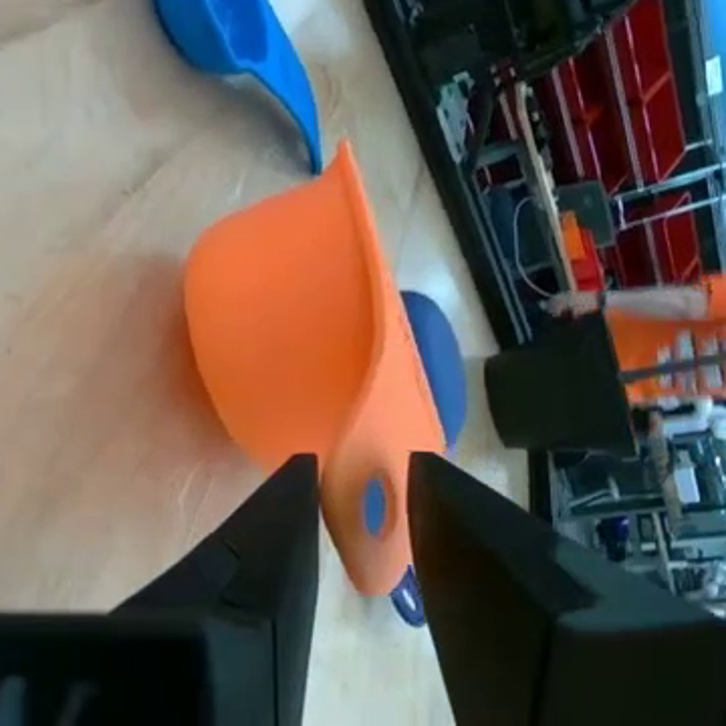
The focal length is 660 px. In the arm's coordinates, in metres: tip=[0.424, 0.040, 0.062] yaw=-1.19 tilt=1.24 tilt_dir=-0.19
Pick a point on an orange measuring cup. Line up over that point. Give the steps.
Orange measuring cup: pixel (309, 366)
Spot straight below the gripper: (361, 479)
Offset right in the picture ≈ 0.011 m (measured in the arm's xy plane; from this camera angle, the point appears left of the landing spot)
Offset up in the picture ≈ 0.033 m
Picture right, in the arm's axes = (cos(yaw), sin(yaw)) = (cos(-1.19), sin(-1.19)) = (0.372, -0.928)
Picture up, in the arm's axes = (-sin(yaw), cos(yaw)) = (0.928, 0.372)
Move = offset right × picture right + offset up × picture up = 0.011 × (0.372, -0.928) + 0.033 × (0.928, 0.372) = (0.035, 0.002) m
Goal = tip + move = (0.424, 0.040) + (0.035, 0.002) = (0.459, 0.042) m
Distance to move = √(0.035² + 0.002²) = 0.035 m
Lined up before the move (within 0.02 m)? 0.035 ≥ 0.02, so no
